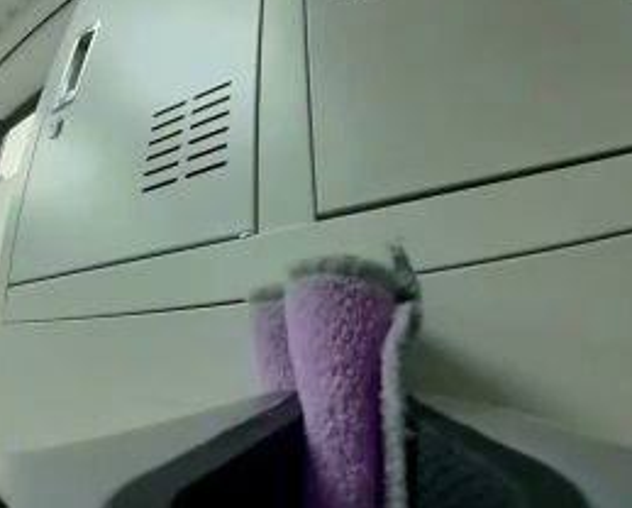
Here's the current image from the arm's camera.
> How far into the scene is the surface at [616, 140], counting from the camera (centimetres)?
11.2 cm
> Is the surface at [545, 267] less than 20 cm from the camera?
Yes
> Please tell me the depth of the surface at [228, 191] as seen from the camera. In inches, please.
7.3 in
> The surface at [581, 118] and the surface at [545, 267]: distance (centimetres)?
6.4 cm
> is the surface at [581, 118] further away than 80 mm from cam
Yes
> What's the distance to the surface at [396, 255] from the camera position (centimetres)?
13.8 cm
